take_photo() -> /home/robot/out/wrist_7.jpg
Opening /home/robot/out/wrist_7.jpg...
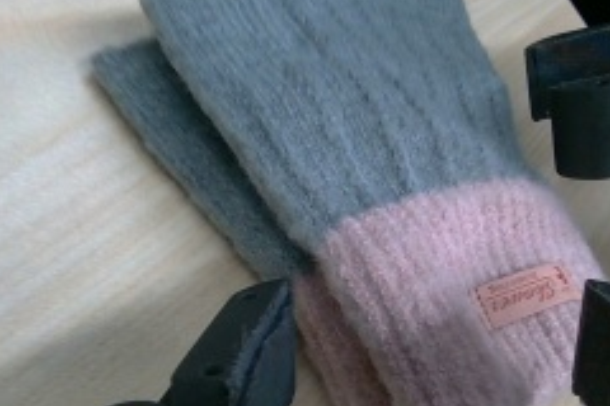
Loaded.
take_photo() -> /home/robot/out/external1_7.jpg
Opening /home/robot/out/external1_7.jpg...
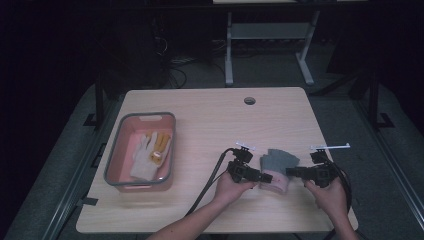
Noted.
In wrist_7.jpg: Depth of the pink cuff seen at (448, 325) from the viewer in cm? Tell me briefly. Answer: The pink cuff seen at (448, 325) has a depth from the camera of 12.1 centimetres.
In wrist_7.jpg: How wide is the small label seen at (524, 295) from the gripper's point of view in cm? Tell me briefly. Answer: The real-world width of the small label seen at (524, 295) is close to 1.1 centimetres.
